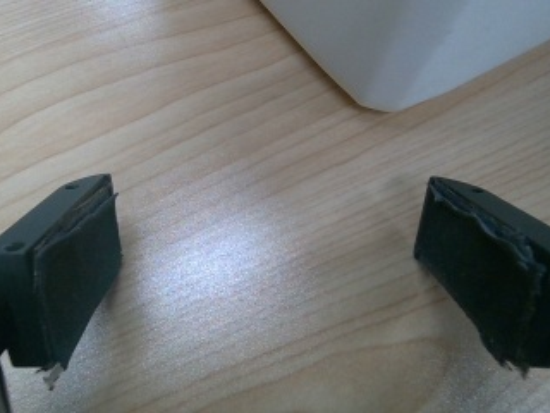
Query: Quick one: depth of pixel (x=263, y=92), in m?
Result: 0.122 m
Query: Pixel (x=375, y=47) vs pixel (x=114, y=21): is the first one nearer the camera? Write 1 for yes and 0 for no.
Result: 1
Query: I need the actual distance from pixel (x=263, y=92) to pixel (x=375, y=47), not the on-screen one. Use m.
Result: 0.038 m
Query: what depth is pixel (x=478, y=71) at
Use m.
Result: 0.126 m
